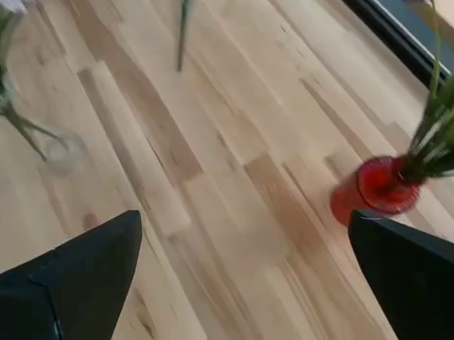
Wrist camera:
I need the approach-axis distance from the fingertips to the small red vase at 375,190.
159 mm

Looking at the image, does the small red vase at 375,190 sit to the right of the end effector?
yes

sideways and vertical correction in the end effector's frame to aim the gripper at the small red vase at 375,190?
130 mm to the right, then 58 mm down

